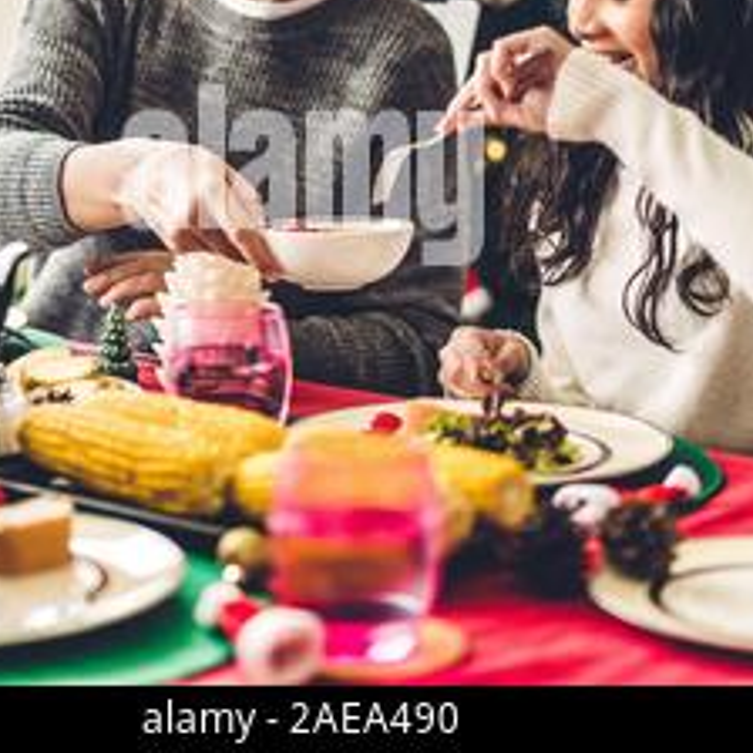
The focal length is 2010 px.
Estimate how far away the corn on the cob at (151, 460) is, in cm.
132.6
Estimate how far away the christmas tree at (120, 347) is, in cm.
171.2
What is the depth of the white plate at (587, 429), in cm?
150.5
